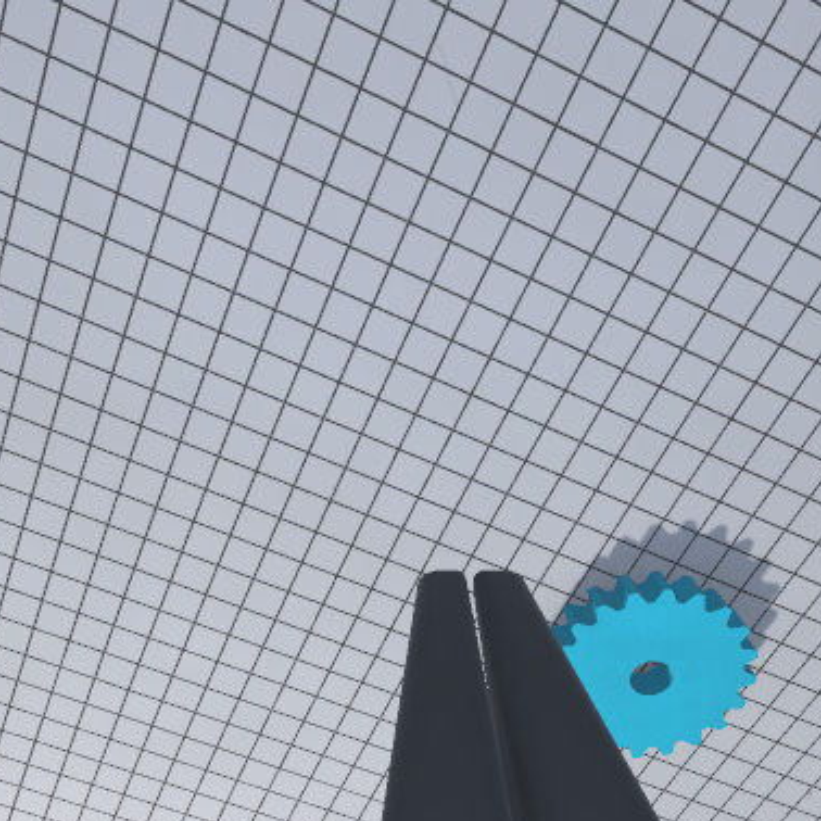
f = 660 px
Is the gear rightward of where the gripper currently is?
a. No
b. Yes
b
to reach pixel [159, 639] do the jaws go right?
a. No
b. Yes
a
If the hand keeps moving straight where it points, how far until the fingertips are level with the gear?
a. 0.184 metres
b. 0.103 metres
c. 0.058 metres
c
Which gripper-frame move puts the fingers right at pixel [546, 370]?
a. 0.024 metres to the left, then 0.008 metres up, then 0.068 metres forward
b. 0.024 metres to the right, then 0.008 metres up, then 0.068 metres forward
b
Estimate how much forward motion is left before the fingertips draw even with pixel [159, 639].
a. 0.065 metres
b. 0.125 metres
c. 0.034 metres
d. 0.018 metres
a
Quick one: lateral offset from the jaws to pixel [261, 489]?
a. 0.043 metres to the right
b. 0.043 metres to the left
b
